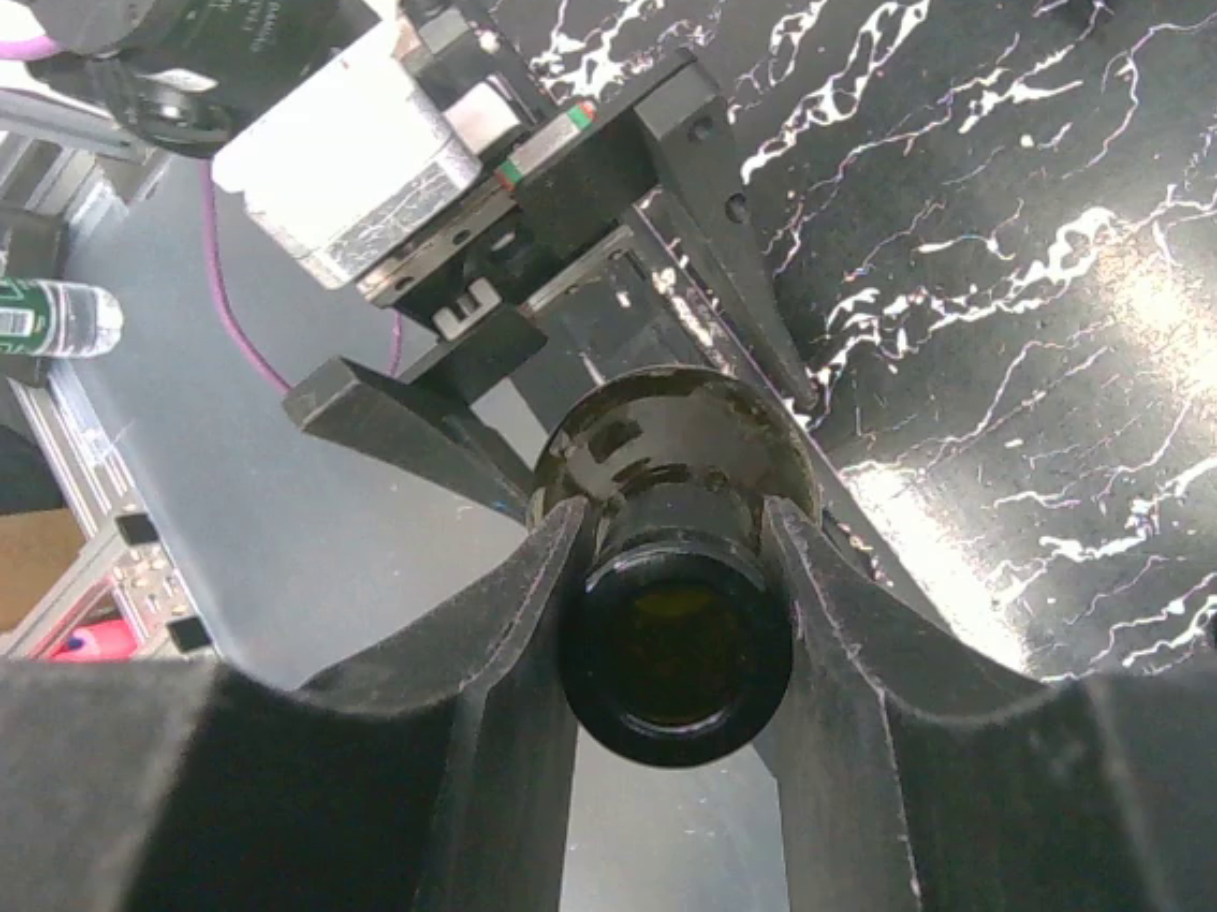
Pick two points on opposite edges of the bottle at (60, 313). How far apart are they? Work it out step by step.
Real span: about 6.5 cm
Endpoints: (58, 357), (63, 282)
Span in the image = sqrt((63 - 58)^2 + (357 - 282)^2) = 75 px
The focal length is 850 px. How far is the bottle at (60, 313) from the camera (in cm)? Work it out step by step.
Depth = focal length * real span / span in the image = 850 * 6.5 / 75 = 73.7 cm
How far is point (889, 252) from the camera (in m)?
0.48
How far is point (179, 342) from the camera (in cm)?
72.8
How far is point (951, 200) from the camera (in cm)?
47.0
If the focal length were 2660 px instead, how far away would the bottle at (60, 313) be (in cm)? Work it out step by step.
Depth = focal length * real span / span in the image = 2660 * 6.5 / 75 = 230.5 cm
